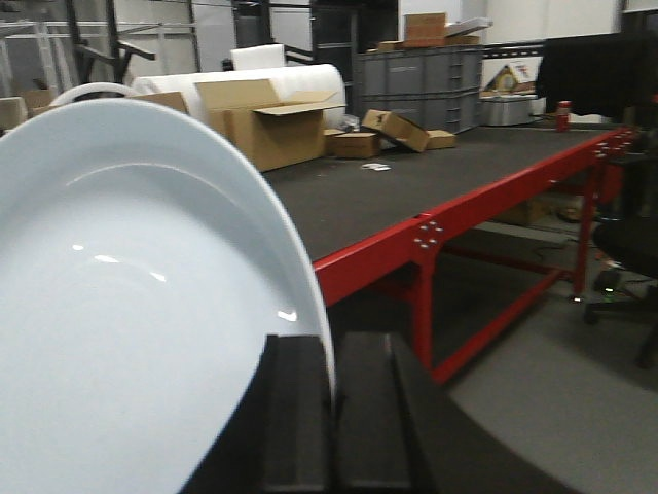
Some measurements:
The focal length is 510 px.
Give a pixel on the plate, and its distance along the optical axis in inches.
(x=135, y=310), 6.8 inches

